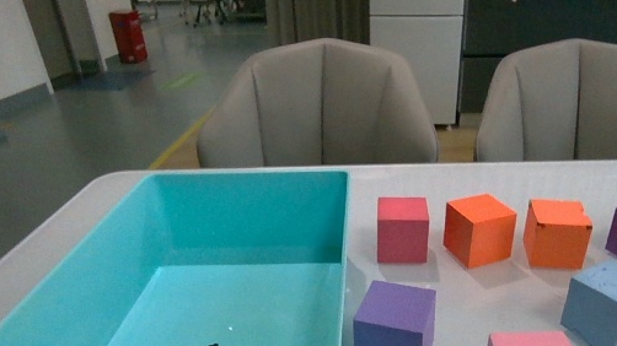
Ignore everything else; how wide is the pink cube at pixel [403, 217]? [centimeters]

5.7cm

